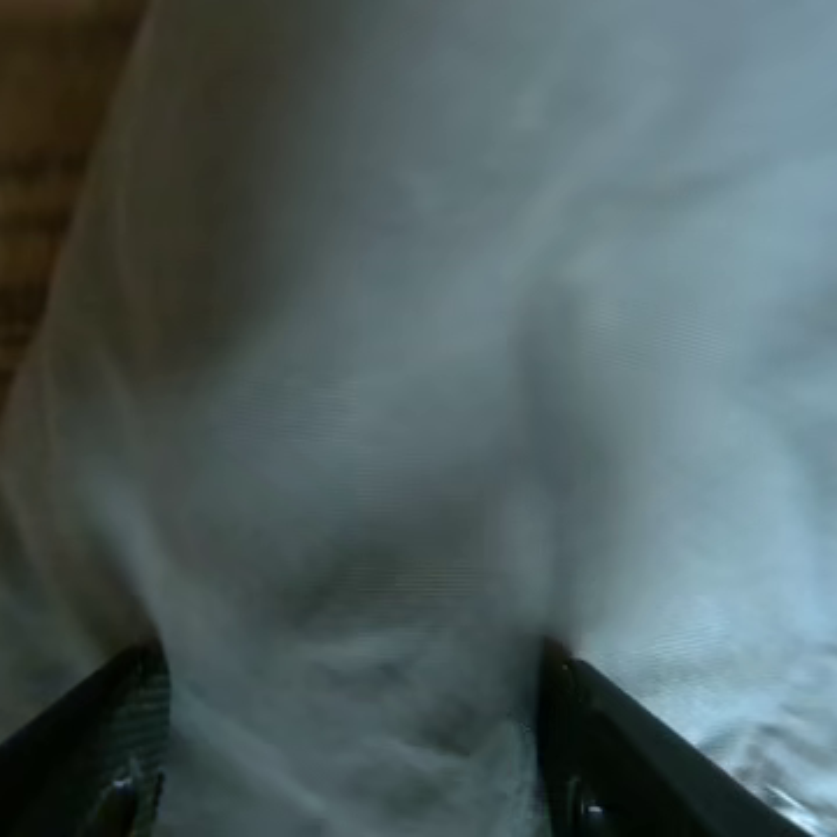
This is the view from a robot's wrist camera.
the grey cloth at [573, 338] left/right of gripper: right
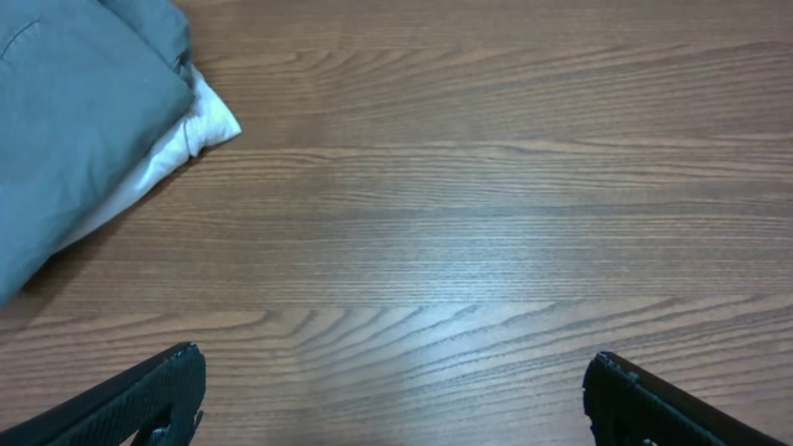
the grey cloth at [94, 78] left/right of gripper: left
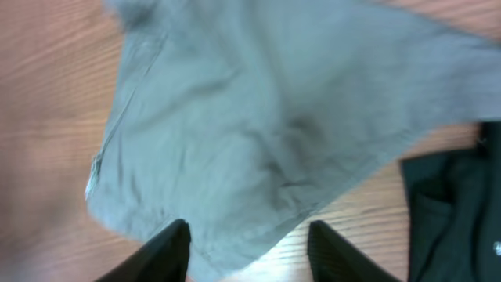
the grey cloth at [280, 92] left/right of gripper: right
